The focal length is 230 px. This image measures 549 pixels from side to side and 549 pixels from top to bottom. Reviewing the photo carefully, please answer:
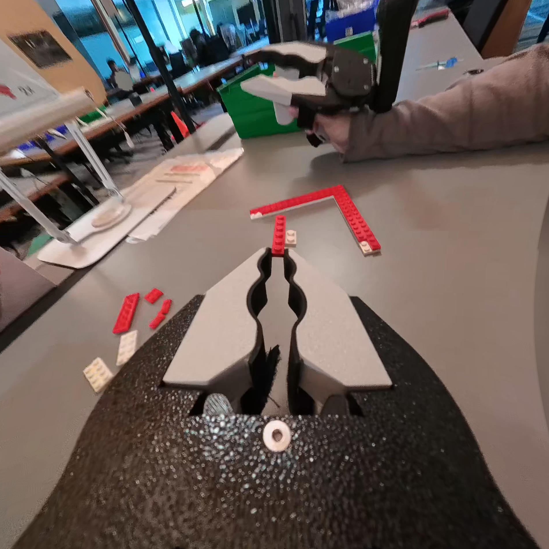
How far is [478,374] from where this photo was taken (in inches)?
5.68

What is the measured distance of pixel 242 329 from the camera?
0.080 meters

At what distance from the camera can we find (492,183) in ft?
0.826

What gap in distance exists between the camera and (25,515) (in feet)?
0.501

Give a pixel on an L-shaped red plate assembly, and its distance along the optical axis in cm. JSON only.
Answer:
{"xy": [351, 212], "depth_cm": 26.9}

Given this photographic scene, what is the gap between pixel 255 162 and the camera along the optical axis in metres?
0.448

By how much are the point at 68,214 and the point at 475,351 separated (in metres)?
2.296

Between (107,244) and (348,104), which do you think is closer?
(348,104)

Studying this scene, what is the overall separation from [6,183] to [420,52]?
113.4 cm

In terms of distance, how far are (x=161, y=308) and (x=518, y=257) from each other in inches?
12.76

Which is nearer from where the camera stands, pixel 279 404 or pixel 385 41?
pixel 279 404

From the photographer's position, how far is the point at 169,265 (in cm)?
29.6

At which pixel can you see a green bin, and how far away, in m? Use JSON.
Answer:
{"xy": [252, 108], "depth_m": 0.493}

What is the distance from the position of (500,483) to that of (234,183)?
1.427 feet

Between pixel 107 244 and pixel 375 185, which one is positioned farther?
pixel 107 244

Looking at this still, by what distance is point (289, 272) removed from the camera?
0.387 feet

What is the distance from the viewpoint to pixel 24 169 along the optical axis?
1513mm

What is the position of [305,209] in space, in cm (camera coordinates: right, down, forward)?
(4.1, -8.6, 30.5)

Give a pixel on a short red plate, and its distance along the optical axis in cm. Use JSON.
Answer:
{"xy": [279, 234], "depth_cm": 16.0}

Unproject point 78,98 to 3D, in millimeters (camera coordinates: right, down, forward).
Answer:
(-291, -261, 344)
